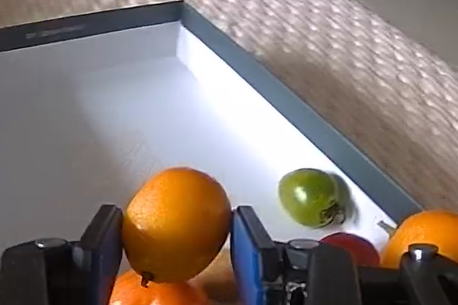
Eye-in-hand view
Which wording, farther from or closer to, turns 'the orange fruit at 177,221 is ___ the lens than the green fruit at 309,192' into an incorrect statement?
Farther from.
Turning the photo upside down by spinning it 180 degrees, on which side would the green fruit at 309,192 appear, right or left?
Left.
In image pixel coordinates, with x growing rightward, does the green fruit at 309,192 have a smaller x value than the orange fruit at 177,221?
No.
